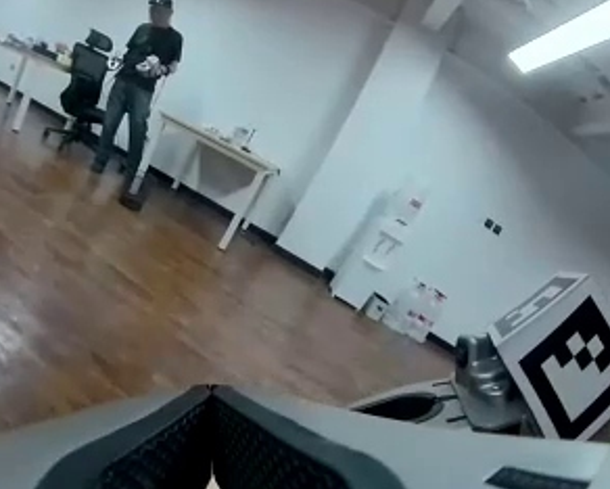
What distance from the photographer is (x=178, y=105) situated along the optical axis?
2.906 meters

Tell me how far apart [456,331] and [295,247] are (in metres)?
1.998

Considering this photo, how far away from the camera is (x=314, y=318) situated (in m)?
2.168

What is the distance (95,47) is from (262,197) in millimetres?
2278

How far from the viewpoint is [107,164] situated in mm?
2379

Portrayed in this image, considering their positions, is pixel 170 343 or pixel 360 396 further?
pixel 360 396

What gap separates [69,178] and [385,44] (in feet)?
9.582

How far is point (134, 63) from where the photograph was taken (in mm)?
2049

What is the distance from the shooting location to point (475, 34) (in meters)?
2.766

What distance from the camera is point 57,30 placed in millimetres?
2616

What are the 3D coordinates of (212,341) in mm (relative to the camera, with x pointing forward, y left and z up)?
(1296, 383, -425)

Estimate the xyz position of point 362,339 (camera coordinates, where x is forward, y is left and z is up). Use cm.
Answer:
(234.6, -43.1, -68.8)

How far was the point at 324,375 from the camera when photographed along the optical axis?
1.598 m

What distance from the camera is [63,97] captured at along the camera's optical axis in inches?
85.02

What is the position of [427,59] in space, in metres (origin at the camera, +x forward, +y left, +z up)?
(2.703, -1.199, 1.647)

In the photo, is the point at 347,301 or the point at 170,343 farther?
the point at 347,301

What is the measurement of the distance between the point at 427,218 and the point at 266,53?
2253mm

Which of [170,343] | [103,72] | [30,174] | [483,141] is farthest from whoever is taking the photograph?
[483,141]

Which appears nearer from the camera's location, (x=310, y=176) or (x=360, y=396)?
(x=360, y=396)

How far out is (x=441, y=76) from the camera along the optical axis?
9.432 feet

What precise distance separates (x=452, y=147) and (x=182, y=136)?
2.715 metres

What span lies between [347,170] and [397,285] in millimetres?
1275

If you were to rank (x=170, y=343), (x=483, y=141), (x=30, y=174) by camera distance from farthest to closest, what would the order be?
(x=483, y=141)
(x=30, y=174)
(x=170, y=343)
